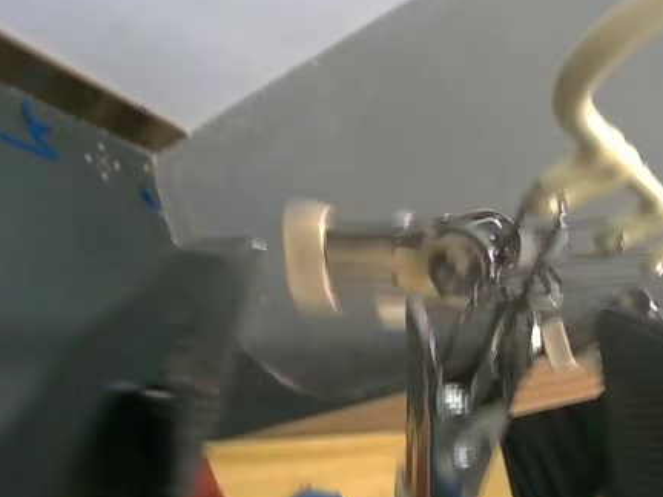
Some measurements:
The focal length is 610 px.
Need the closer of the spot at 8,480 and the spot at 600,335 to the camera.

spot at 8,480

What's the camera depth reading for the spot at 158,401? I need it in millimetres. Digits only.

63

From the camera, how far is the spot at 102,399? I need it in millimetres. Digits only.

60

What is the distance between the spot at 8,480 and the spot at 54,428, measured point to point? I need it in millimetres. Digits only.

6

